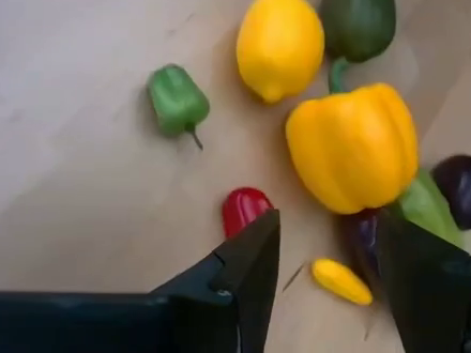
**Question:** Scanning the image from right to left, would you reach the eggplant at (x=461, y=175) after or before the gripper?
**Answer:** before

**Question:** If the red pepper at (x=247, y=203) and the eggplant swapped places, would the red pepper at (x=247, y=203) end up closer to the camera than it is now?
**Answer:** no

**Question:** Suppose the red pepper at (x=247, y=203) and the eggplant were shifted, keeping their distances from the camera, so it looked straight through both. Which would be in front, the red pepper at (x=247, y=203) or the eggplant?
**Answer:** the red pepper

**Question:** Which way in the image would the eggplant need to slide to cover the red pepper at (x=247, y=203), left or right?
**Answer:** left

